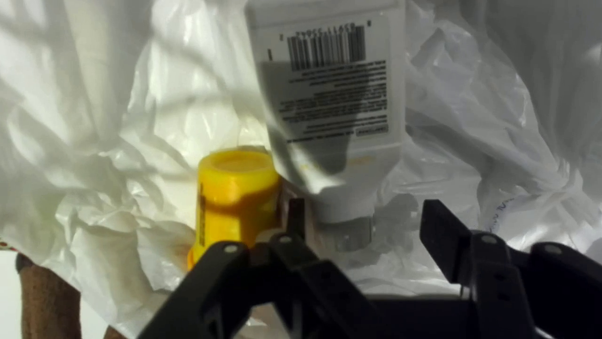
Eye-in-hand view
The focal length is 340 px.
Work out how far the yellow pot at [237, 193] is from point [371, 193]. (Unit: millimetres)
58 mm

Work out how far point [320, 183] is from point [366, 71]. (Unit: millimetres)
48 mm

Work out how far the white container at [332, 118] is from point [357, 100]. (Unit: millimetres)
12 mm

Work out how far point [273, 189] is from point [13, 252]. (Unit: millimetres)
179 mm

